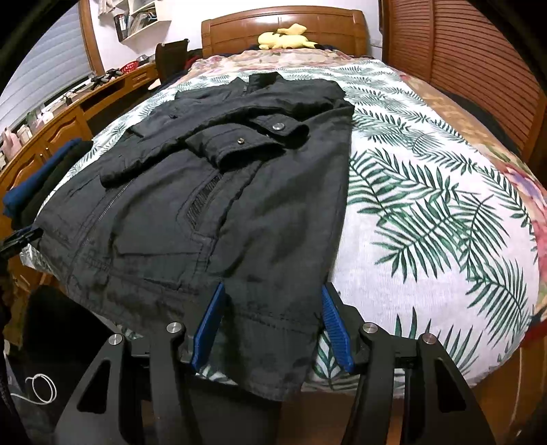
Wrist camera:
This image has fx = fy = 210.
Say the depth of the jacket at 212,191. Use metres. 0.160 meters
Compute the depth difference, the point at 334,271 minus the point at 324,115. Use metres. -0.126 meters
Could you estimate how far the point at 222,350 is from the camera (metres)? 0.099 meters
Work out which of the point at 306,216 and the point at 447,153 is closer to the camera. the point at 306,216
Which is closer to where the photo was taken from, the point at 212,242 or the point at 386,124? the point at 212,242
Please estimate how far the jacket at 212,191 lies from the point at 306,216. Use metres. 0.076 meters
